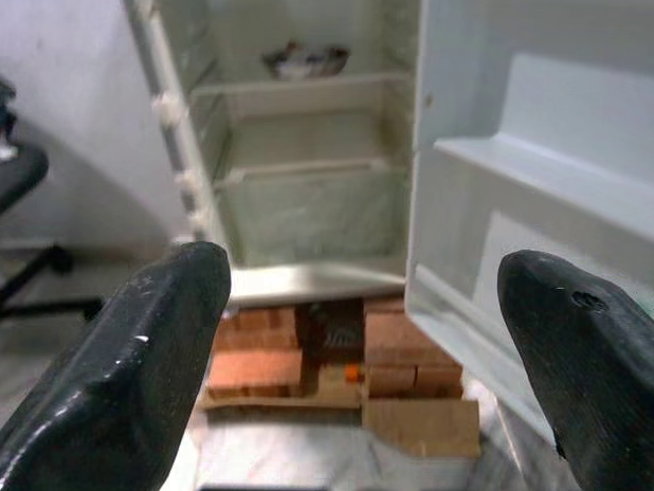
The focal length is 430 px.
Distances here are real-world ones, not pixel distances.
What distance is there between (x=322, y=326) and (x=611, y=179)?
0.784 meters

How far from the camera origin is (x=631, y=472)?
0.061 meters

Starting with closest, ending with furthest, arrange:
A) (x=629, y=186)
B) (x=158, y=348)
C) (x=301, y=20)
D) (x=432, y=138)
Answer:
(x=158, y=348)
(x=629, y=186)
(x=432, y=138)
(x=301, y=20)

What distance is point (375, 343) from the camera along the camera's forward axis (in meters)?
0.855

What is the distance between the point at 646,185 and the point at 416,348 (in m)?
0.519

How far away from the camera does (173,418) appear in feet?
0.236

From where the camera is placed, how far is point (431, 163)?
57.9cm

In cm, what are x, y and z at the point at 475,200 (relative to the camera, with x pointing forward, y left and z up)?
(60.7, -21.1, 6.4)

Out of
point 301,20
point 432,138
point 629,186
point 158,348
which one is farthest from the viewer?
point 301,20

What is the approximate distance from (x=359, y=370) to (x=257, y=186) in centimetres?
47.4

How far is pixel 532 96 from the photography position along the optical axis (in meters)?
0.495

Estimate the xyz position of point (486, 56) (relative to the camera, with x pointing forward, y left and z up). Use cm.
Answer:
(51.6, -19.4, 23.0)

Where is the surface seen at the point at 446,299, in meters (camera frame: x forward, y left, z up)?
(0.679, -0.189, -0.086)

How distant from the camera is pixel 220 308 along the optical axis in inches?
3.97

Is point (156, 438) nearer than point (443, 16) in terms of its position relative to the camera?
Yes

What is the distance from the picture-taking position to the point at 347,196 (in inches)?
33.66

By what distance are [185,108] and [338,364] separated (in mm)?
651

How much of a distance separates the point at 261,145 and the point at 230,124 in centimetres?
12.8

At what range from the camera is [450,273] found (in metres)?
0.708

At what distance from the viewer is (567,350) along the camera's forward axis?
0.074 m

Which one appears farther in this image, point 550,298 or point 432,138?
point 432,138

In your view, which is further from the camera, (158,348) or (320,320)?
(320,320)
